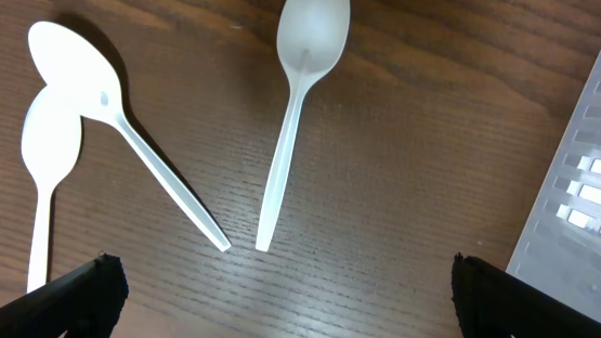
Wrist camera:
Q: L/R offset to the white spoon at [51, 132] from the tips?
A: left: 14.3 centimeters
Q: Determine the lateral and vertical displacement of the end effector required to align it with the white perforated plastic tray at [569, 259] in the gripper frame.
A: right: 14.4 centimeters and down: 5.4 centimeters
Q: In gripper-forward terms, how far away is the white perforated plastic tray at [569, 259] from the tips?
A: around 6.3 centimeters
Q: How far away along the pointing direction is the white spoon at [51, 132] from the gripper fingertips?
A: around 12.7 centimeters
